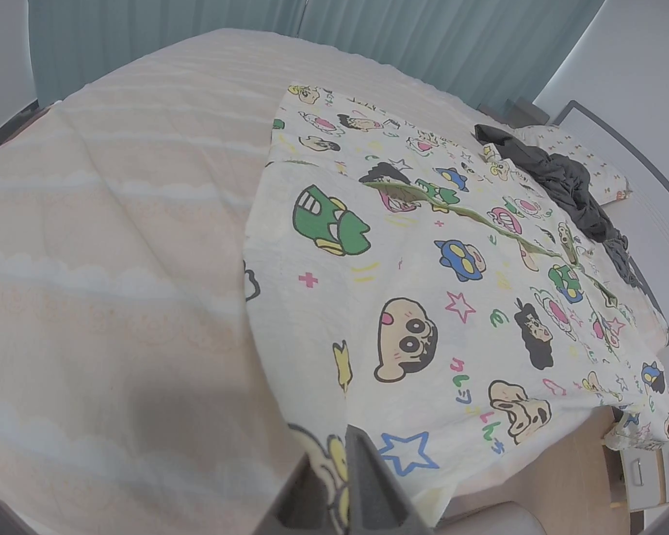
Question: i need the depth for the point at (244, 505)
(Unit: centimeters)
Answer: That's 6.8 centimeters.

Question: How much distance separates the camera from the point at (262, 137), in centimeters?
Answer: 22.3 centimeters, roughly.

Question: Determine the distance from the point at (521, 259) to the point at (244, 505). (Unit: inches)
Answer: About 11.0 inches, straight-line.

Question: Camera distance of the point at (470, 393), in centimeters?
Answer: That's 10.4 centimeters.

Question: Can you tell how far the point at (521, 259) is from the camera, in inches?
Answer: The depth is 8.3 inches.

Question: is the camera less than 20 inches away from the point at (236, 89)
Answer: yes

